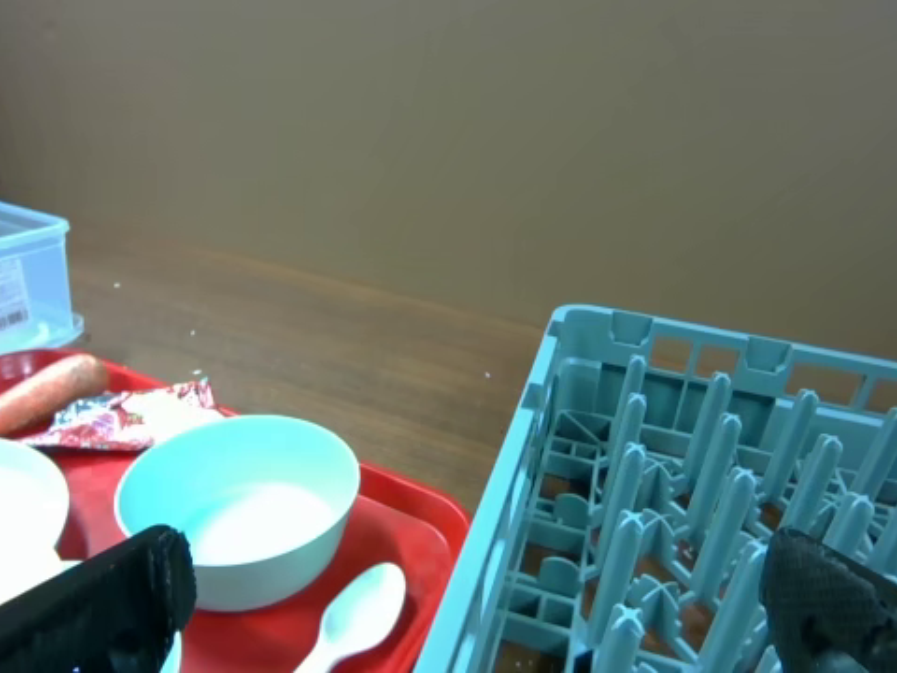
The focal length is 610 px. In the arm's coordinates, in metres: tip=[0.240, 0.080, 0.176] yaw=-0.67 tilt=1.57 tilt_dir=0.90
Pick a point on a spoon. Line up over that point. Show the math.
Spoon: at (361, 614)
Where the gripper would land: below the picture
Gap right in the picture: about -0.037 m
Gap up in the picture: about 0.137 m
Picture right, in the arm's axes = (cos(yaw), sin(yaw)) = (cos(-0.67), sin(-0.67)) = (0.784, -0.621)
Picture up, in the arm's axes = (-sin(yaw), cos(yaw)) = (0.621, 0.784)
Move = gap right * picture right + gap up * picture up = -0.037 * (0.784, -0.621) + 0.137 * (0.621, 0.784) = (0.056, 0.130) m
Goal = tip + move = (0.240, 0.080) + (0.056, 0.130) = (0.296, 0.210) m
Length of the move = sqrt(0.056^2 + 0.130^2) = 0.142 m
Already lined up (within 0.02 m)? 0.142 >= 0.02, so no
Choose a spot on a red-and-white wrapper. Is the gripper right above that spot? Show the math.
Red-and-white wrapper: at (120, 421)
Where the gripper would land: below the picture
Gap right in the picture: about -0.224 m
Gap up in the picture: about 0.269 m
Picture right, in the arm's axes = (cos(yaw), sin(yaw)) = (cos(-0.67), sin(-0.67)) = (0.784, -0.621)
Picture up, in the arm's axes = (-sin(yaw), cos(yaw)) = (0.621, 0.784)
Move = gap right * picture right + gap up * picture up = -0.224 * (0.784, -0.621) + 0.269 * (0.621, 0.784) = (-0.009, 0.350) m
Goal = tip + move = (0.240, 0.080) + (-0.009, 0.350) = (0.231, 0.430) m
Length of the move = sqrt((-0.009)^2 + 0.350^2) = 0.350 m
Lined up (within 0.02 m)? 0.350 >= 0.02, so no
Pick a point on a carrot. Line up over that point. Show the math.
Carrot: at (75, 380)
Where the gripper would land: below the picture
Gap right in the picture: about -0.264 m
Gap up in the picture: about 0.291 m
Picture right, in the arm's axes = (cos(yaw), sin(yaw)) = (cos(-0.67), sin(-0.67)) = (0.784, -0.621)
Picture up, in the arm's axes = (-sin(yaw), cos(yaw)) = (0.621, 0.784)
Move = gap right * picture right + gap up * picture up = -0.264 * (0.784, -0.621) + 0.291 * (0.621, 0.784) = (-0.026, 0.392) m
Goal = tip + move = (0.240, 0.080) + (-0.026, 0.392) = (0.214, 0.472) m
Length of the move = sqrt((-0.026)^2 + 0.392^2) = 0.393 m
Already lined up (within 0.02 m)? 0.393 >= 0.02, so no
